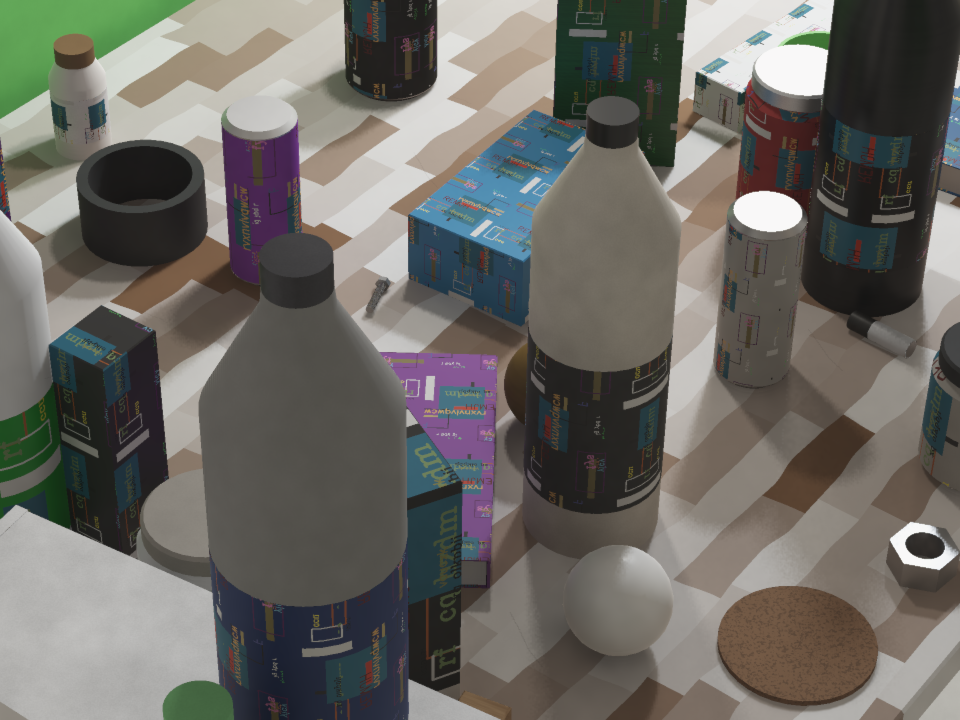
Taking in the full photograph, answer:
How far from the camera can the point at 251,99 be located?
1.718 m

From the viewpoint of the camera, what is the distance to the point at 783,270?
1624mm

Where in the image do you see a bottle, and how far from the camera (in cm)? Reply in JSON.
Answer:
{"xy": [307, 504], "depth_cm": 101.9}

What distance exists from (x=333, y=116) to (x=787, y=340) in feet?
1.508

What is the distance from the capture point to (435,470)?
53.20 inches

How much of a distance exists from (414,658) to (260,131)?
0.442m

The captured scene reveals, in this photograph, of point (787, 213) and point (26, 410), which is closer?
point (26, 410)

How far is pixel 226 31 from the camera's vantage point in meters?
2.038

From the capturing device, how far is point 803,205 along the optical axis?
5.919ft

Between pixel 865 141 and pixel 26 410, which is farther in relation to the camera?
pixel 865 141

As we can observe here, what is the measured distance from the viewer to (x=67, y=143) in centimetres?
188.4

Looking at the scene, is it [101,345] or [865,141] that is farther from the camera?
[865,141]

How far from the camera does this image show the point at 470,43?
202.9cm

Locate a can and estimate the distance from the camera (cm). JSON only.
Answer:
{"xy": [759, 289], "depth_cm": 163.2}

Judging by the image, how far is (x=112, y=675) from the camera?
1.235m

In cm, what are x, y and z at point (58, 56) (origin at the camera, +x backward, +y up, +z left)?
(-184.4, 22.8, 31.6)

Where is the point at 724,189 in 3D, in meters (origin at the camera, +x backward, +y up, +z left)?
(-1.873, 0.130, -0.186)

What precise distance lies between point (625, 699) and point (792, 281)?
0.329 meters

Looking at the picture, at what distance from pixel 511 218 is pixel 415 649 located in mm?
430
